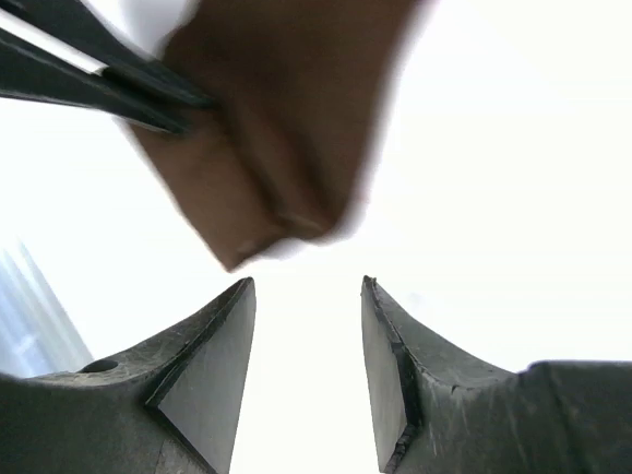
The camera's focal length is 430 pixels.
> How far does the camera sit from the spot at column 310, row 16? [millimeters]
136 mm
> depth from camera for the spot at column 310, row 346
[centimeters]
19.7 cm
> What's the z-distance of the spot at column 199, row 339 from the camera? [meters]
0.093 m
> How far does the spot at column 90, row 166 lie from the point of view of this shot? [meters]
0.226 m
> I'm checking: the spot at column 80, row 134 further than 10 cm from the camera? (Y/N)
Y
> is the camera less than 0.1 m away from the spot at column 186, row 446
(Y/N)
Y
